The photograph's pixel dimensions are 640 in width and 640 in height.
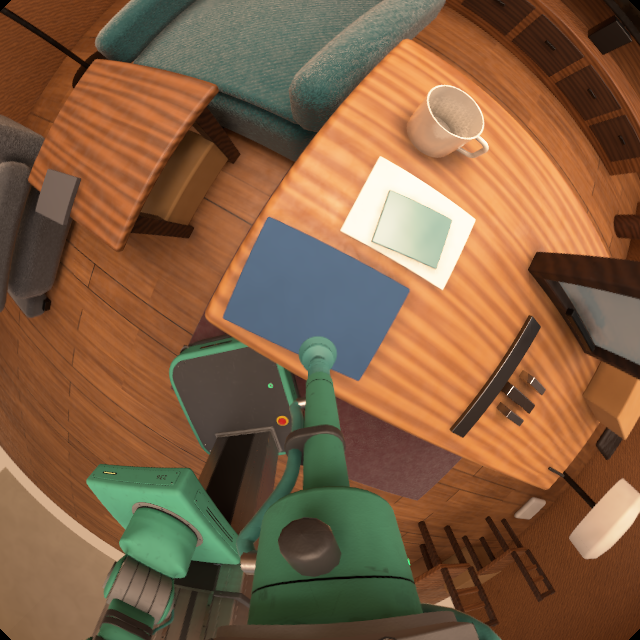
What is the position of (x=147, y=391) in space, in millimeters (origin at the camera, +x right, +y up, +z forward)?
(-987, -409, 1279)

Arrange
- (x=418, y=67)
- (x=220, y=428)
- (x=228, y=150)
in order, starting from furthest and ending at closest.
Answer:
(x=220, y=428) → (x=228, y=150) → (x=418, y=67)

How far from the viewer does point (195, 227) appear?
1.094 metres

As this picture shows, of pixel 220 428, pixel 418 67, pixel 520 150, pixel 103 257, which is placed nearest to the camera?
pixel 418 67

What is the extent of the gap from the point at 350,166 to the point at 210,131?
0.631 meters

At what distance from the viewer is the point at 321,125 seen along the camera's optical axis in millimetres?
589

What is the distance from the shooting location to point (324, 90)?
1.475 feet

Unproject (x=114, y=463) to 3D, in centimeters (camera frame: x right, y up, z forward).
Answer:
(-158.0, -110.3, 142.4)

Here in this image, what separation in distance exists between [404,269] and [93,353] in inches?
68.18

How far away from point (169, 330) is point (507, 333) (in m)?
1.370

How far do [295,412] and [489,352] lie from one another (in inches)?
20.95

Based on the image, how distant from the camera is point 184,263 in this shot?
113.0 centimetres

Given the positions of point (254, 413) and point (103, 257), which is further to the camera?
point (103, 257)

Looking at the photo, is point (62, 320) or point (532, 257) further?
point (62, 320)

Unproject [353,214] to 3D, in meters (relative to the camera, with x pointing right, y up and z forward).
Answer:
(0.057, 0.178, 0.427)

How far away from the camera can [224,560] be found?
1.395 ft

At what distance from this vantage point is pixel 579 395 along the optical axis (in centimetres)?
56.8

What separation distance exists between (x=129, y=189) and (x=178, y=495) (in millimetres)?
760

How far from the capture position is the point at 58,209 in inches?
20.40

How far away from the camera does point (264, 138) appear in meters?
0.848

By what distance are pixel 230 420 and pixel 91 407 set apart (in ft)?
4.104

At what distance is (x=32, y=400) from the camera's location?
129.4 centimetres

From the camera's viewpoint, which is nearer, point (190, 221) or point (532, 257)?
point (532, 257)
